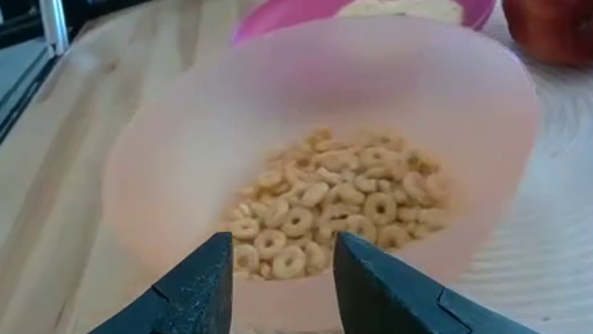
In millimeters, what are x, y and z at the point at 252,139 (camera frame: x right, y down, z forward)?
(-26, -16, 257)

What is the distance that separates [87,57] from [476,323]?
0.600m

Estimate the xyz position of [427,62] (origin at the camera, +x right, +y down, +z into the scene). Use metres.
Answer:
(0.066, -0.053, 0.236)

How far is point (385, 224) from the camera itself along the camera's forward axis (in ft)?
0.671

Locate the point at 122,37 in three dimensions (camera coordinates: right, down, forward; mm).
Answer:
(-237, -176, 585)

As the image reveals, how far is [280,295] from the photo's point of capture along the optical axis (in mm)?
159

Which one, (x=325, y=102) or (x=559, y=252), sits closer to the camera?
(x=559, y=252)

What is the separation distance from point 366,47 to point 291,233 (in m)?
0.116

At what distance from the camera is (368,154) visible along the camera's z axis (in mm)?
229

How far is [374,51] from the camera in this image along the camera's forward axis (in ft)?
0.830

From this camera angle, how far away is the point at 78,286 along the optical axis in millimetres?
245

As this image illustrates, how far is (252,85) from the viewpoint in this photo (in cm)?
26.4

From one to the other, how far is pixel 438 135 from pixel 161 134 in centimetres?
14.3

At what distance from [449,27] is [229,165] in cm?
13.3

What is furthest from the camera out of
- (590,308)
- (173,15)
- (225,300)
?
(173,15)

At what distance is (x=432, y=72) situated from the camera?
9.20 inches

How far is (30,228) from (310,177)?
0.699ft

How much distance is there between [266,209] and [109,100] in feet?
0.963

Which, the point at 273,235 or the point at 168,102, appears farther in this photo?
the point at 168,102

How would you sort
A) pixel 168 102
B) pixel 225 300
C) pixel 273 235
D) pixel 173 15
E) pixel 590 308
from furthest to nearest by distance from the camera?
pixel 173 15
pixel 168 102
pixel 273 235
pixel 590 308
pixel 225 300

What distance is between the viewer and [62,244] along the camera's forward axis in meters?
0.277

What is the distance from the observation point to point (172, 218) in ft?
0.700

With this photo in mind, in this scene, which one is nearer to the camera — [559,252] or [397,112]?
[559,252]
